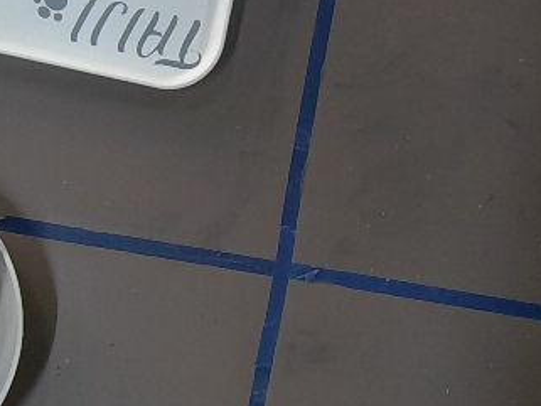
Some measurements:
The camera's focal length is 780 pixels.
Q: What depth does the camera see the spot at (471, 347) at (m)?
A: Approximately 0.502 meters.
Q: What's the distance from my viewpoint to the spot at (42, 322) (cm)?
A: It's 48.1 centimeters away.
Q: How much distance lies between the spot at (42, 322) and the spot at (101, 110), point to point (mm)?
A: It's about 137 millimeters.
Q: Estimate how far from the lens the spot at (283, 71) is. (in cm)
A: About 49.3 centimeters from the camera.
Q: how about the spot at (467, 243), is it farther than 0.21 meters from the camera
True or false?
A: True
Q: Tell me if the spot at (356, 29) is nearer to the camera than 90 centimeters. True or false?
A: True
